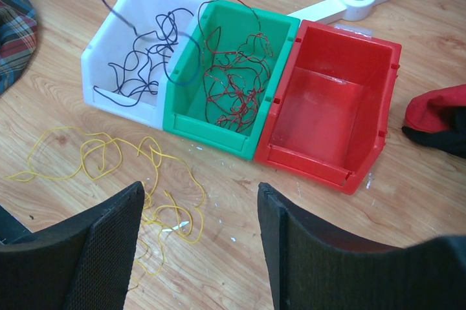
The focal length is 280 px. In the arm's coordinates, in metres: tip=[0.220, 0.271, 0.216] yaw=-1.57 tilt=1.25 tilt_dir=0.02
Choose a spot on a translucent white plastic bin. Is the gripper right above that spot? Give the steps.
Translucent white plastic bin: at (109, 48)
Where the gripper would land: (218, 232)
Offset right in the image ≈ -0.142 m
Offset up in the image ≈ 0.231 m
Image right, in the arm's axes = (cos(yaw), sin(yaw)) = (cos(-1.57), sin(-1.57)) = (0.001, -1.000)
Image up, in the arm's axes = (-sin(yaw), cos(yaw)) = (1.000, 0.001)
Move = offset right × image right + offset up × image up = -0.142 × (0.001, -1.000) + 0.231 × (1.000, 0.001) = (0.231, 0.142) m
New position = tip + move = (0.220, 0.271) + (0.231, 0.142) = (0.451, 0.413) m
Distance to move = √(0.231² + 0.142²) = 0.271 m
Lined up (within 0.02 m)? 0.271 ≥ 0.02, so no
